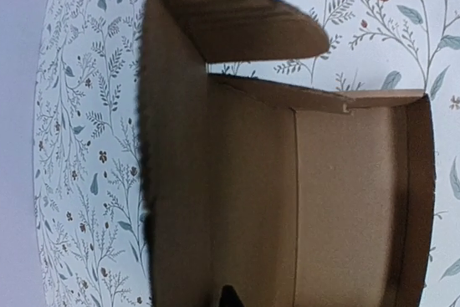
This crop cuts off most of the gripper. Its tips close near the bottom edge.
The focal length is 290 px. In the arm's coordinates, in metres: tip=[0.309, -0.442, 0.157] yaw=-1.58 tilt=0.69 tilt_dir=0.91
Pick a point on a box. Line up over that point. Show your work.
Box: pixel (289, 193)
Going straight down, the gripper lands at: (246, 260)
Error right in the picture ≈ -0.001 m
Error up in the picture ≈ 0.020 m
Picture right, in the arm's axes = (cos(yaw), sin(yaw)) = (cos(-1.58), sin(-1.58)) = (-0.009, -1.000)
Picture up, in the arm's axes = (-sin(yaw), cos(yaw)) = (1.000, -0.009)
Move = error right × picture right + error up × picture up = -0.001 × (-0.009, -1.000) + 0.020 × (1.000, -0.009) = (0.020, 0.001) m
New position = tip + move = (0.309, -0.442) + (0.020, 0.001) = (0.329, -0.441) m
Distance to move = √(0.020² + 0.001²) = 0.02002 m
Lined up before the move (within 0.02 m)? 0.02002 ≥ 0.02, so no
